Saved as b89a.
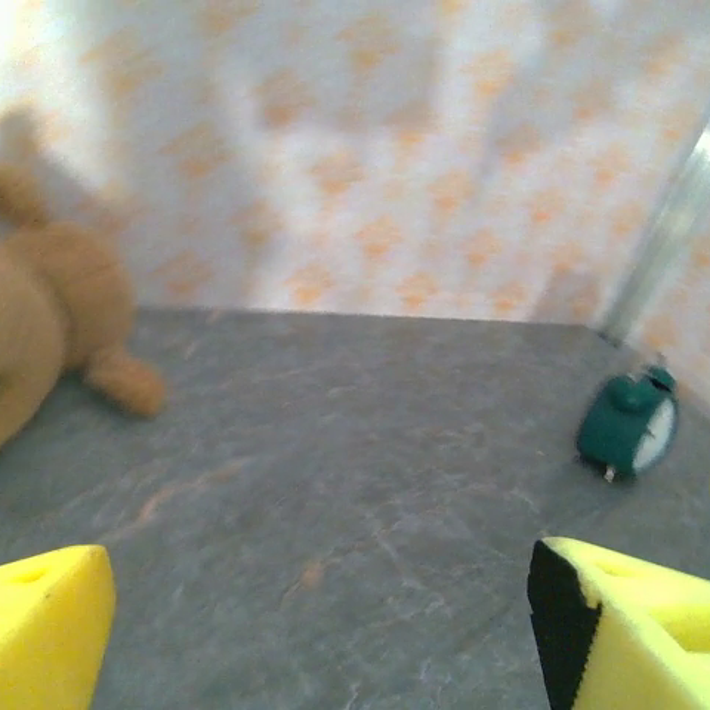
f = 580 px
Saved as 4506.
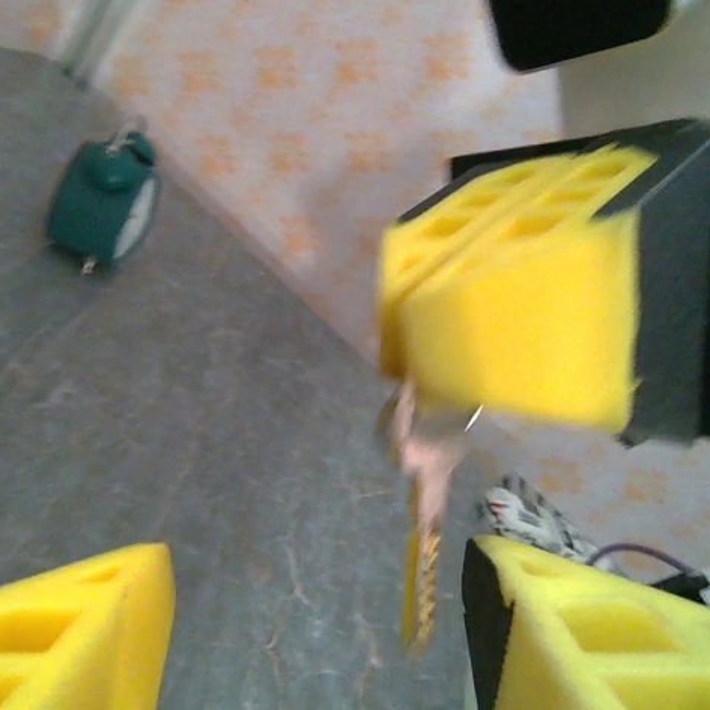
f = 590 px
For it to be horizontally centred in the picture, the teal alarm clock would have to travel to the right.
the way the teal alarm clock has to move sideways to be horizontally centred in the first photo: left.
